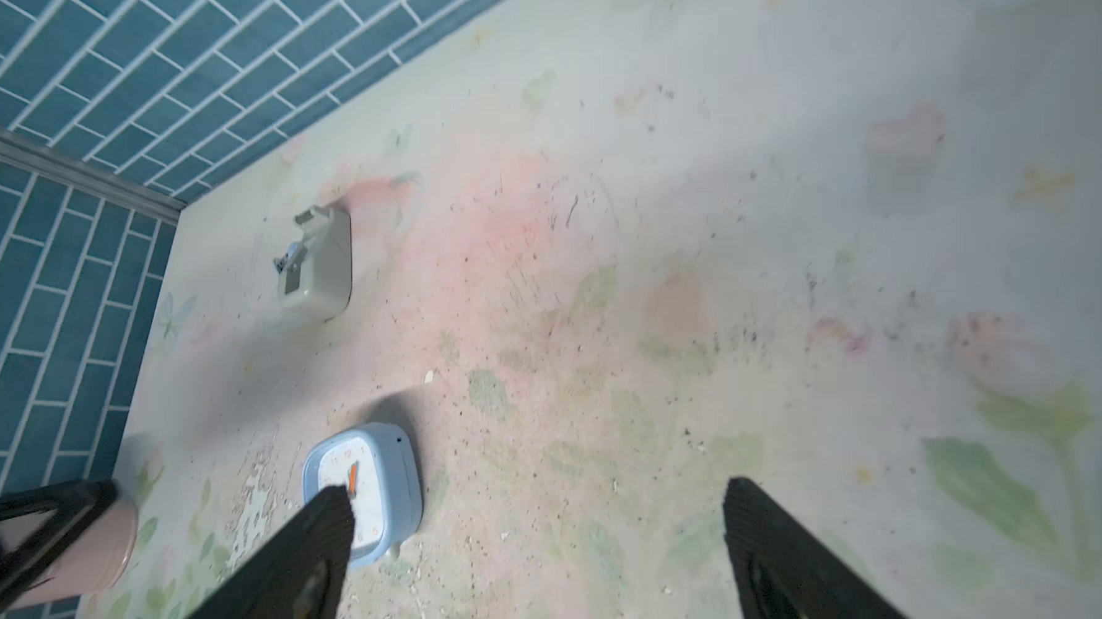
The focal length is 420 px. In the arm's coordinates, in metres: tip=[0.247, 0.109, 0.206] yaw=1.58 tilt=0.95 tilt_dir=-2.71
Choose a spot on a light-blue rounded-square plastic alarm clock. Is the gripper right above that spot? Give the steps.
Light-blue rounded-square plastic alarm clock: pixel (365, 460)
Going straight down, the gripper lands at: (690, 462)
Gap right in the image ≈ -0.238 m
Gap up in the image ≈ -0.005 m
Image right, in the arm's axes = (cos(yaw), sin(yaw)) = (cos(1.58), sin(1.58)) = (-0.009, 1.000)
Image up, in the arm's axes = (-sin(yaw), cos(yaw)) = (-1.000, -0.009)
Move = gap right · image right + gap up · image up = -0.238 · (-0.009, 1.000) + (-0.005) · (-1.000, -0.009) = (0.007, -0.238) m
Goal = tip + move = (0.247, 0.109) + (0.007, -0.238) = (0.254, -0.129) m
Length of the move = √(0.007² + (-0.238)²) = 0.238 m
Lined up (within 0.02 m)? 0.238 ≥ 0.02, so no
